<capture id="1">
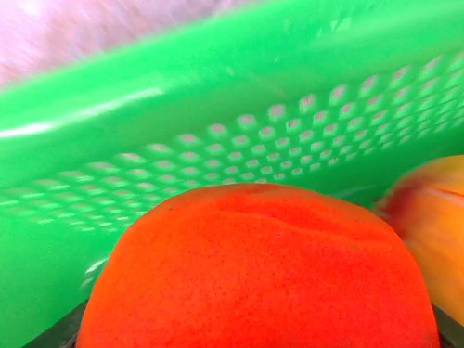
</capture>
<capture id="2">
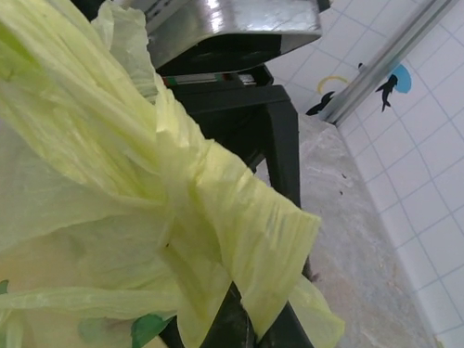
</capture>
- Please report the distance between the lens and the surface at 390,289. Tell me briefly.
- 0.548 m from the camera.
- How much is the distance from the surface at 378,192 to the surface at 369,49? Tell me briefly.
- 0.297 m or so.
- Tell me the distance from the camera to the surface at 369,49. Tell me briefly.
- Depth: 0.728 m.
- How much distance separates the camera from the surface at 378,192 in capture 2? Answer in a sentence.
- It's about 0.710 m away.
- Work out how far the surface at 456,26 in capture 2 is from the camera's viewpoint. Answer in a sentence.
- The surface at 456,26 in capture 2 sits about 0.625 m away.
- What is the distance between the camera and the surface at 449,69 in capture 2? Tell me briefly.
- 0.623 m.
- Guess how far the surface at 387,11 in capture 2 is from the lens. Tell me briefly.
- Somewhere near 0.664 m.
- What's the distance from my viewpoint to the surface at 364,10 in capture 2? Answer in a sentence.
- The camera is 0.660 m from the surface at 364,10 in capture 2.
